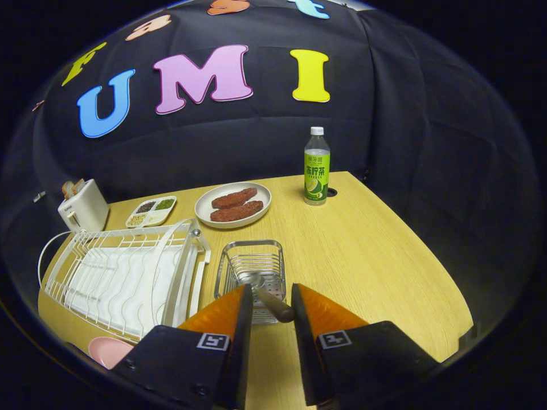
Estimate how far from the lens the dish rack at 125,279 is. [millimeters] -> Looking through the camera, the dish rack at 125,279 is about 245mm away.
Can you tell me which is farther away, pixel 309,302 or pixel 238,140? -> Between pixel 309,302 and pixel 238,140, the greater distance from the camera belongs to pixel 238,140.
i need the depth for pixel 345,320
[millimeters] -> The range from the camera to pixel 345,320 is 78mm.
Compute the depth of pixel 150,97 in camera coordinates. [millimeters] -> Looking through the camera, pixel 150,97 is about 441mm away.
